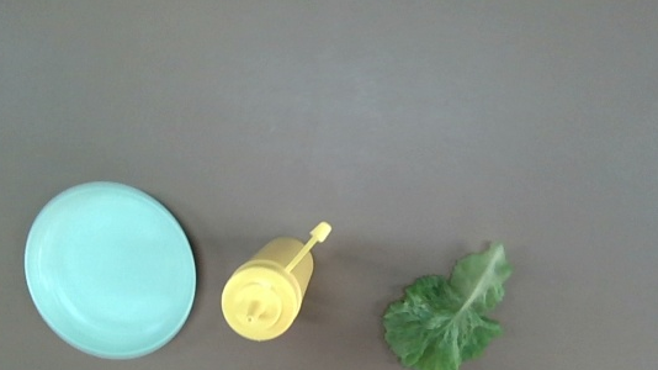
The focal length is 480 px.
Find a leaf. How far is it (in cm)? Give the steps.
Pixel: (436, 326)
Endpoints: (400, 360), (507, 262)
Apparent span = √((507 - 400)² + (360 - 262)²) = 145 px
True span ≈ 15.9 cm
Distance from the camera = focal length · true span / apparent span = 480 · 15.9 / 145 = 52.6 cm
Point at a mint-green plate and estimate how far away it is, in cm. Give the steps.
Pixel: (111, 274)
Endpoints: (110, 183), (110, 358)
Apparent span = 358 - 183 = 175 px
True span ≈ 20.1 cm
Distance from the camera = focal length · true span / apparent span = 480 · 20.1 / 175 = 55.1 cm
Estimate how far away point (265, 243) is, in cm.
54.1
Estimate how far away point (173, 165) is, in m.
0.53
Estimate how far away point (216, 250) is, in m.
0.55
